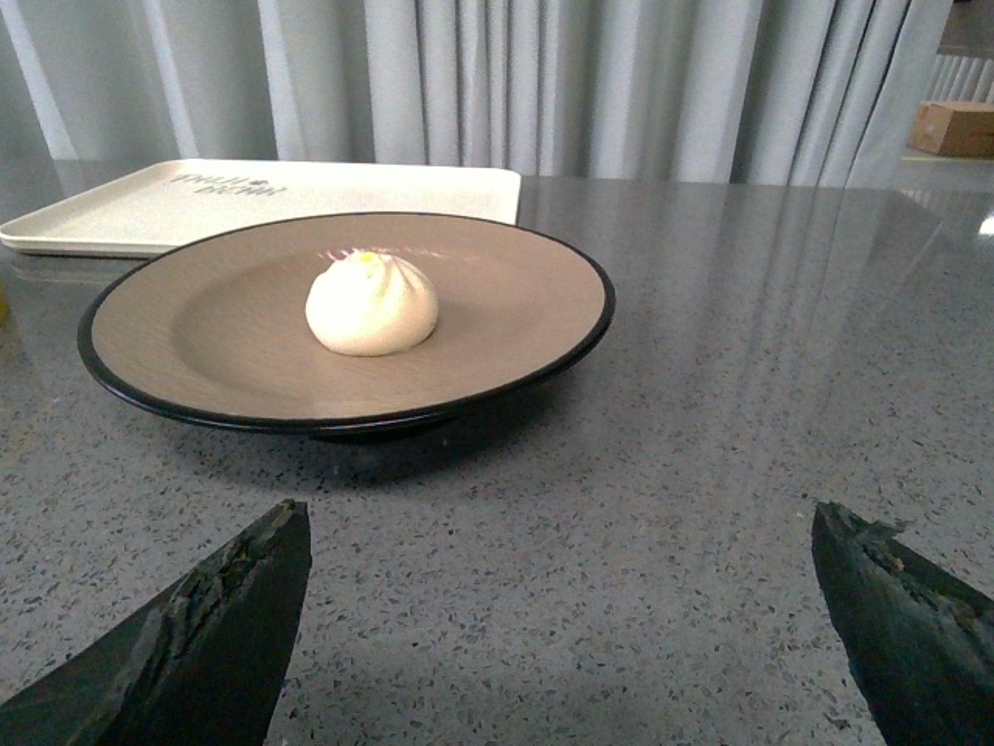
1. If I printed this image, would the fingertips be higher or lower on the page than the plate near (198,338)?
Lower.
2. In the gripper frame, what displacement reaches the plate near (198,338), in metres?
Left 0.137 m, down 0.046 m, forward 0.161 m.
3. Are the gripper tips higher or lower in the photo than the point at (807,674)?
Higher.
